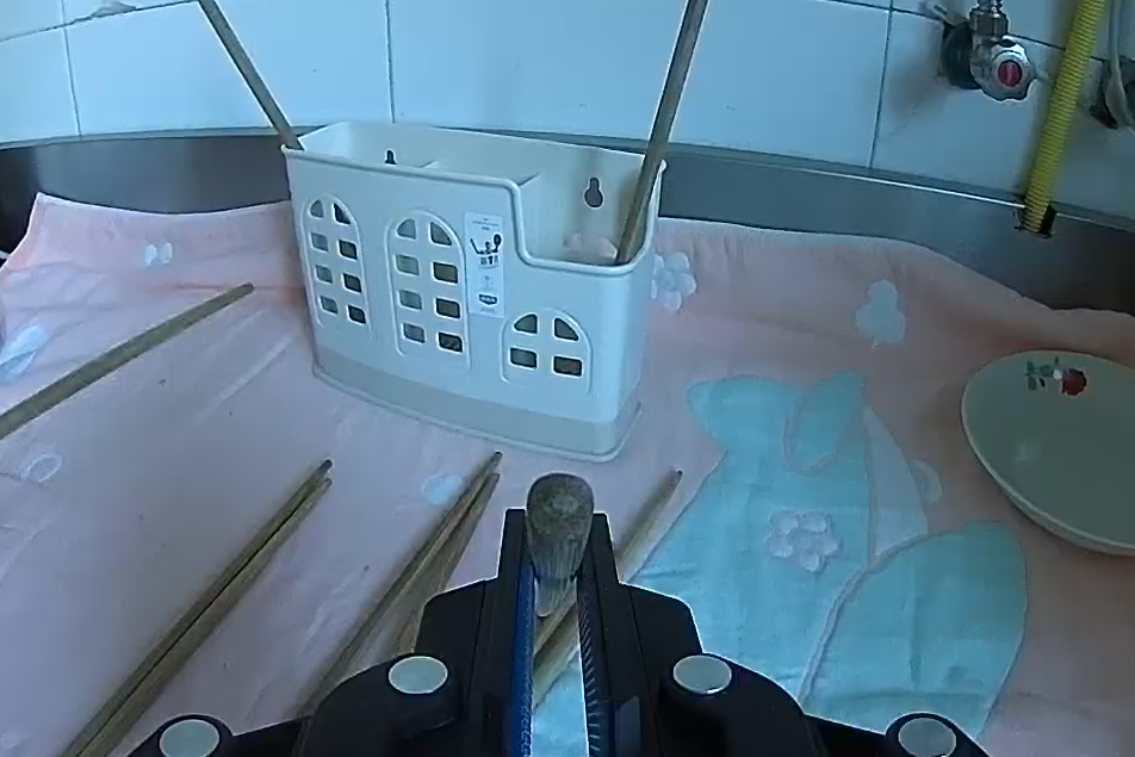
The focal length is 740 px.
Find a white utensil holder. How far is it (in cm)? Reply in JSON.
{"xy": [470, 284], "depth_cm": 34.3}
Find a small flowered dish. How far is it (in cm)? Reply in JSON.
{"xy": [1102, 452], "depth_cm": 34.2}
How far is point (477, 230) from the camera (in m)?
0.327
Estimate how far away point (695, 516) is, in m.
0.336
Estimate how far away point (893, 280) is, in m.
0.441
